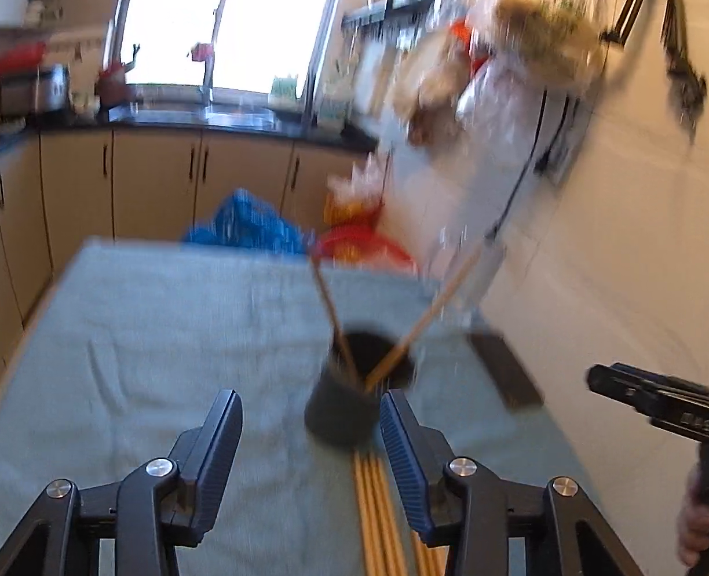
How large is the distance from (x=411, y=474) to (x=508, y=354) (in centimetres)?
52.9

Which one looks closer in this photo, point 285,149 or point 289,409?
point 289,409

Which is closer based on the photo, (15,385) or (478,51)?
(15,385)

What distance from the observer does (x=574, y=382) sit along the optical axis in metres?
0.56

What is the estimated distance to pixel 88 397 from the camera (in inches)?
10.43

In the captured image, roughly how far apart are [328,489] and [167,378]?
0.651ft

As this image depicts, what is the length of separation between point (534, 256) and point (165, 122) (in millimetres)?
1307

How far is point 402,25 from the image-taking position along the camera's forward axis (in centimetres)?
118.2

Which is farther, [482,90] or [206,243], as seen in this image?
[206,243]

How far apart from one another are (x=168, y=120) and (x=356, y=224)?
868mm

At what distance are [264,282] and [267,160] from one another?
979mm

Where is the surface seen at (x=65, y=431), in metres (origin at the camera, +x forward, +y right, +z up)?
(0.225, -0.260, -0.130)

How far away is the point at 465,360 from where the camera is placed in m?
0.52

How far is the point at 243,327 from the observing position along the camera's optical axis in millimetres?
430

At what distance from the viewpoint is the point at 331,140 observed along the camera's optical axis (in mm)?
1423

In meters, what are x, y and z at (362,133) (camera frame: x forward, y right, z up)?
(1.563, 0.051, 0.723)

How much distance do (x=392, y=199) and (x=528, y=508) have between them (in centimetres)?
128.4

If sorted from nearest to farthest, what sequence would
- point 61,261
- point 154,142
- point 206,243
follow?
point 206,243
point 154,142
point 61,261

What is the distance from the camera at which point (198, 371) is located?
1.143ft

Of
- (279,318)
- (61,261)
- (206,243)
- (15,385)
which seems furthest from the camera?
(61,261)

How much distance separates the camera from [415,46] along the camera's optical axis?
1029 mm

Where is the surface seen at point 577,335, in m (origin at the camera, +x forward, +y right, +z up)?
(0.569, 0.420, -0.081)

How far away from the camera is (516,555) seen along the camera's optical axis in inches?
10.20
